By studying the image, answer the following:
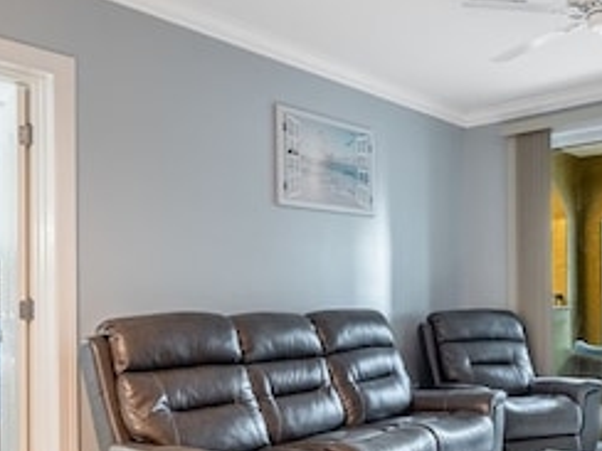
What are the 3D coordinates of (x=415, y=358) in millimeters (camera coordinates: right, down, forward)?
(846, 981, 4886)

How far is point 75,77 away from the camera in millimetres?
3239

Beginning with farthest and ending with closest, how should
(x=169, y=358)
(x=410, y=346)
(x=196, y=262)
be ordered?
(x=410, y=346) > (x=196, y=262) > (x=169, y=358)

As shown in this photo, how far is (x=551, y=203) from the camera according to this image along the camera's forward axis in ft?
16.2

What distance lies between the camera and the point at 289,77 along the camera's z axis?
13.8 ft

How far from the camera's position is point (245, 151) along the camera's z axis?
12.8 feet

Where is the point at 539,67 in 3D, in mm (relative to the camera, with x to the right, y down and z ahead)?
(1510, -976, 4338)

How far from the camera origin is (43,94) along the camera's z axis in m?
3.18

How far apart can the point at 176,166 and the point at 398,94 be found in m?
1.95

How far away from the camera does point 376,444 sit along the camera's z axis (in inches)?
112

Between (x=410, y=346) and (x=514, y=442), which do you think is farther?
(x=410, y=346)

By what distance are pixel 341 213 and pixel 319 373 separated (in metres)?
1.27

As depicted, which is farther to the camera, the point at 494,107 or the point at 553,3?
the point at 494,107

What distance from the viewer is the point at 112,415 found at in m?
2.82

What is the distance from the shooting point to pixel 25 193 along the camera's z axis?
3.19m

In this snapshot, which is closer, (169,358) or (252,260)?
(169,358)

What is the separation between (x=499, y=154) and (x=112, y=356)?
137 inches

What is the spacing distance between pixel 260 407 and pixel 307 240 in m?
1.32

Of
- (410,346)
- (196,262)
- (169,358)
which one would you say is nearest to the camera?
(169,358)

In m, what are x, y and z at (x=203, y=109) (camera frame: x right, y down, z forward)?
(-0.48, -0.58, 3.73)

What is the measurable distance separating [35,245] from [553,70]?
3.20 metres

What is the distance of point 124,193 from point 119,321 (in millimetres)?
652

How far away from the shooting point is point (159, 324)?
10.1 feet
